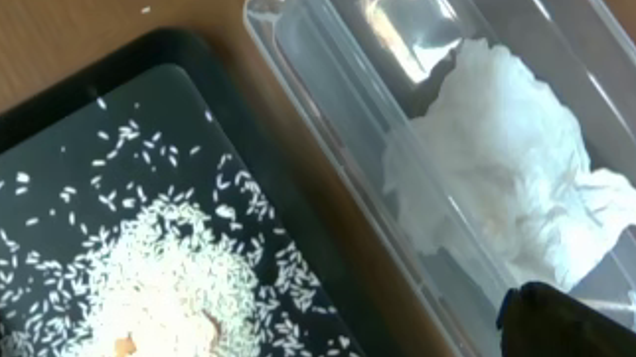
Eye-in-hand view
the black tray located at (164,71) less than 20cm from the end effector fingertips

Nope

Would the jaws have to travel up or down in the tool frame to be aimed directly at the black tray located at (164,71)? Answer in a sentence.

In gripper coordinates, the vertical direction toward the black tray located at (164,71) is down.

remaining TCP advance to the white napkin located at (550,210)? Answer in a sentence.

Depth-wise, along the approach, the white napkin located at (550,210) lies in front of the fingers by 0.230m.

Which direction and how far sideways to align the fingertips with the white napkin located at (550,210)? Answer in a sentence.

For the fingers to line up with the white napkin located at (550,210), the hand should shift 0.185m right.

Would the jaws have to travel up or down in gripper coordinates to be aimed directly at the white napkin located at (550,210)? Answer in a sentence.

To aim directly at the white napkin located at (550,210), the end effector must shift, in its own frame, down.

